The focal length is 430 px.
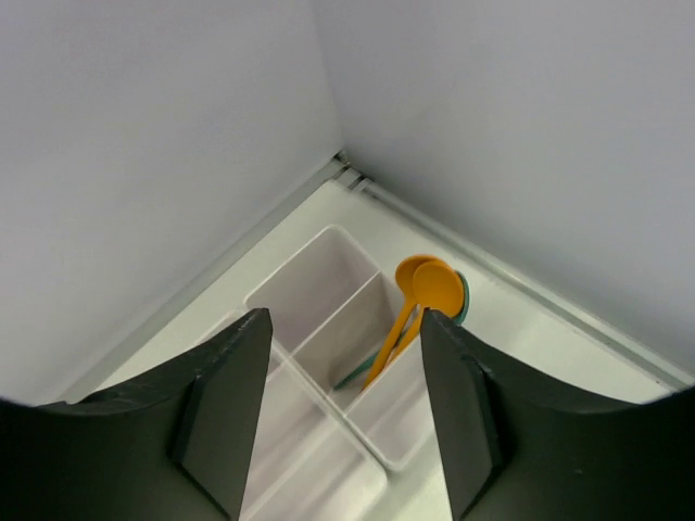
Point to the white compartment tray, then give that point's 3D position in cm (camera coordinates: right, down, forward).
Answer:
[315,284], at (-2.4, 2.2, 36.1)

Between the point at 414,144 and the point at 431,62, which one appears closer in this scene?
the point at 431,62

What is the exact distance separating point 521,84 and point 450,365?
0.276 m

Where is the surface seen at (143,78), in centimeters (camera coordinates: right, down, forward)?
(-16.3, -14.7, 34.5)

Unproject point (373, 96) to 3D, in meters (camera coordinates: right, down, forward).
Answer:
(0.030, -0.169, 0.445)

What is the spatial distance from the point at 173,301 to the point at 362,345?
0.229m

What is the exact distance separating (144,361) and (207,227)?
0.157 meters

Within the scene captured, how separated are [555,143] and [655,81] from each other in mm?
82

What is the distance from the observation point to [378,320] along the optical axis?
375 mm

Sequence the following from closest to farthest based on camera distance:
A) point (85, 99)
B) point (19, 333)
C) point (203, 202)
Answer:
point (85, 99), point (19, 333), point (203, 202)

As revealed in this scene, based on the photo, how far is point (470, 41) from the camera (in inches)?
12.44

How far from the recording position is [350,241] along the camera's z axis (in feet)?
1.045

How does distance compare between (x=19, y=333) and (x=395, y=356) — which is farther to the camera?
(x=19, y=333)

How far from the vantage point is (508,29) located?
0.288 metres

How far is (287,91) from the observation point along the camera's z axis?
467 mm

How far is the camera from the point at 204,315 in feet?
1.484

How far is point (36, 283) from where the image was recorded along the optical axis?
1.210 feet

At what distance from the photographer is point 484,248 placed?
19.01 inches
